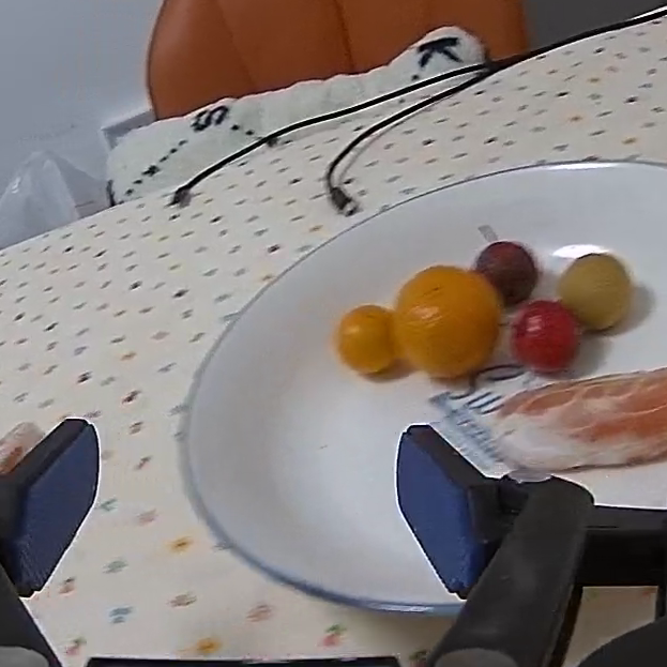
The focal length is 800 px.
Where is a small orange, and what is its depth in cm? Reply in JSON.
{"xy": [366, 349], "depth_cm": 27.6}
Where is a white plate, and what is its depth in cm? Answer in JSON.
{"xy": [288, 445], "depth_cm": 26.1}
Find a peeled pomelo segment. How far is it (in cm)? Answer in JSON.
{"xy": [639, 417], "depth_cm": 19.1}
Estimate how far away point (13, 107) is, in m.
1.841
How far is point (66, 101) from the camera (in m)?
1.824
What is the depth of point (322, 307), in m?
0.305
